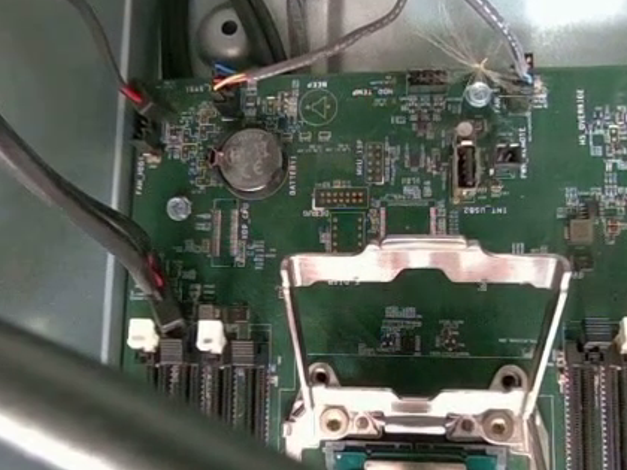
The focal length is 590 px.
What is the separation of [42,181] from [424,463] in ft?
0.397

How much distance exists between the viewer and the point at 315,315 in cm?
18.0

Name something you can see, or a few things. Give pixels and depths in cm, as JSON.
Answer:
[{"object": "cpu cover", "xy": [421, 254], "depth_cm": 12.3}]

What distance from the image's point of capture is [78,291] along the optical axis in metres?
0.167

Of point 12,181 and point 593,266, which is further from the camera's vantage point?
point 593,266

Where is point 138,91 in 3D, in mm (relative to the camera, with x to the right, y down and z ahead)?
(-50, -41, 173)

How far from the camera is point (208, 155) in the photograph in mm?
185

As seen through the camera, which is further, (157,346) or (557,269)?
(157,346)

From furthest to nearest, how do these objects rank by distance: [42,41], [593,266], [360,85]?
[360,85] → [593,266] → [42,41]

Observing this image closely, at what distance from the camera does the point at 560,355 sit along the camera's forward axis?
0.550 feet

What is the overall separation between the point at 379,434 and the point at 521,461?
0.041 m

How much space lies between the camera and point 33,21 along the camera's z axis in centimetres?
14.6

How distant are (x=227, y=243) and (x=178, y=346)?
1.50 inches

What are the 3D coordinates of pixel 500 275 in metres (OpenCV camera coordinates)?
(0.040, 0.009, 0.125)

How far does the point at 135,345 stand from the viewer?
0.550ft

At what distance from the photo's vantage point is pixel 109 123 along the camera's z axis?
18.5 centimetres

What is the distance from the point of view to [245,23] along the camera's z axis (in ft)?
0.700

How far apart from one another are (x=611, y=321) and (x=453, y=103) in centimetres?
8.0
